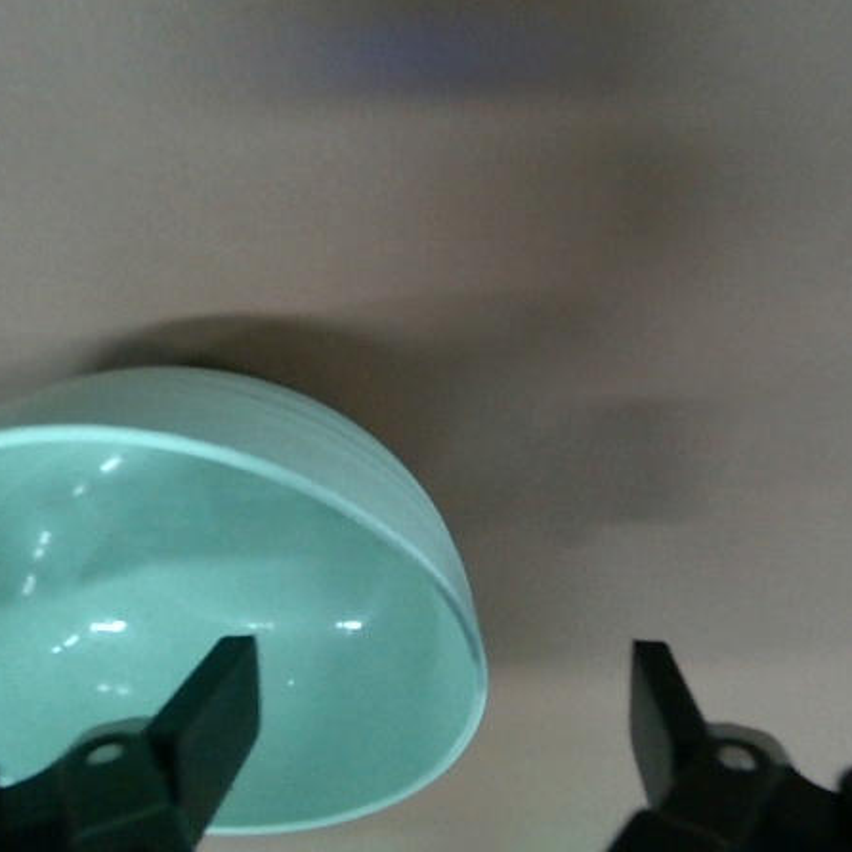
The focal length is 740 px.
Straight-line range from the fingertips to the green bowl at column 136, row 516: 10 cm.
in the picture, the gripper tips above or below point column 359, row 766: Above.
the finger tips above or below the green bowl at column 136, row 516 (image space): Below.
